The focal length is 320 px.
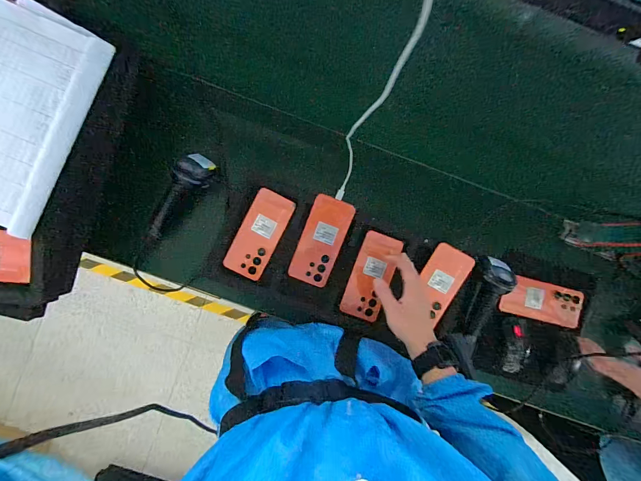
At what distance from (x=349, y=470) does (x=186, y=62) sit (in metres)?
0.590

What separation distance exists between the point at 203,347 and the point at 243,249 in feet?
2.796

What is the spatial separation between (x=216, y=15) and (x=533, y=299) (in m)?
0.770

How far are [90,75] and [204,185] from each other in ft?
0.717

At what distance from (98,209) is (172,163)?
0.446 feet

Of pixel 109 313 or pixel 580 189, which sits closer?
pixel 580 189

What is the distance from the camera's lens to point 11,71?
440mm

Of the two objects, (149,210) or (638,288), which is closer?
(149,210)

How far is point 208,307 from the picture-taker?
4.273ft

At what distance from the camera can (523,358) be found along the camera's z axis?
615 mm

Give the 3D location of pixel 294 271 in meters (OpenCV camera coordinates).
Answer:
(-0.050, 0.059, 0.603)

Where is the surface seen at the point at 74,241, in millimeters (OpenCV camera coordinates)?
(-391, 2, 502)

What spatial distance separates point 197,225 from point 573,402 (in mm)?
805

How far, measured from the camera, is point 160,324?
1280 mm

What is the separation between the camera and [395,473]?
0.828 ft

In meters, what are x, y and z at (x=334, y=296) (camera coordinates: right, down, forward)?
(0.027, 0.108, 0.606)

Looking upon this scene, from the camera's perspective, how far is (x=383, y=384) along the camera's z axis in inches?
16.44

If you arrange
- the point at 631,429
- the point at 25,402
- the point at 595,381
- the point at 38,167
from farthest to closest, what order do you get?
1. the point at 25,402
2. the point at 595,381
3. the point at 631,429
4. the point at 38,167

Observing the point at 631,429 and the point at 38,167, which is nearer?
the point at 38,167

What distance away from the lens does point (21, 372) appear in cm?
122.9

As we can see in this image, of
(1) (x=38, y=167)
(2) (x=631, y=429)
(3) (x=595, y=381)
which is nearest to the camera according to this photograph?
(1) (x=38, y=167)

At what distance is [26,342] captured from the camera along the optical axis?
1237 mm

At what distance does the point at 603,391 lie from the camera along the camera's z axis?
22.29 inches
